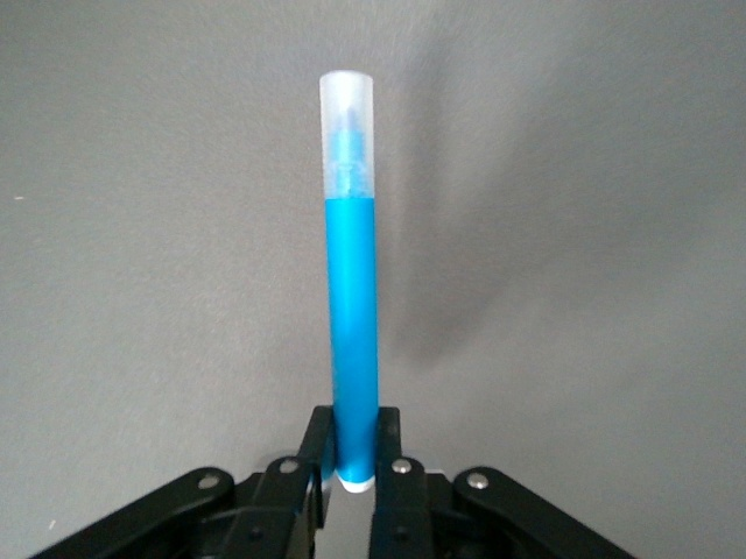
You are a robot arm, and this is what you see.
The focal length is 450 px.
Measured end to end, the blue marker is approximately 12.9 cm.
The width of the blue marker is 1.4 cm.
